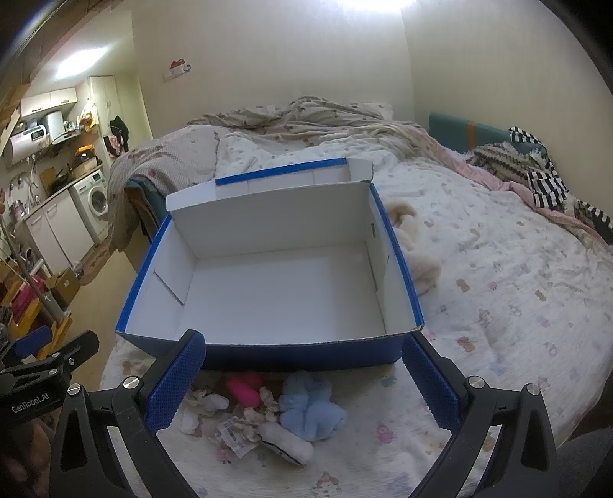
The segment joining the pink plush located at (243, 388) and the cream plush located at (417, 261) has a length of 29 cm.
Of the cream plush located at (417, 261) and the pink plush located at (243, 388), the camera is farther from the cream plush.
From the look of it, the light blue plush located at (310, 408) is 21 cm from the camera.
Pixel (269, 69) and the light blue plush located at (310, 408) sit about 186 cm from each other.
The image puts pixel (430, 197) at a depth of 60 cm.
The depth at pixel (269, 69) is 123 cm.
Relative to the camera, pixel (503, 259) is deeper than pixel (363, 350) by 15 cm.
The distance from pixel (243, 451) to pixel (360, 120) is 152 cm.
